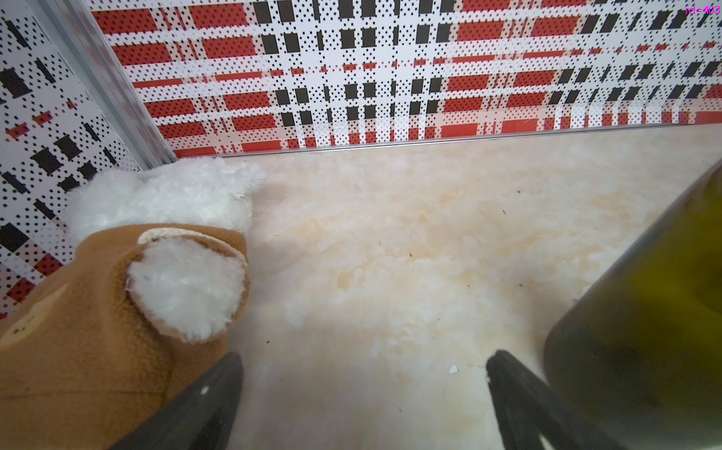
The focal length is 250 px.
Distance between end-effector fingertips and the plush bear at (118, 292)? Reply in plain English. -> The gap is 0.12 metres.
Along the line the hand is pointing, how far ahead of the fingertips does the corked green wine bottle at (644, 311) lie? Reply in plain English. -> 0.02 metres or so.
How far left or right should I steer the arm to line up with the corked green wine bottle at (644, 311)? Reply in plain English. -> Roughly 0.13 metres to the right for the corked green wine bottle at (644, 311).
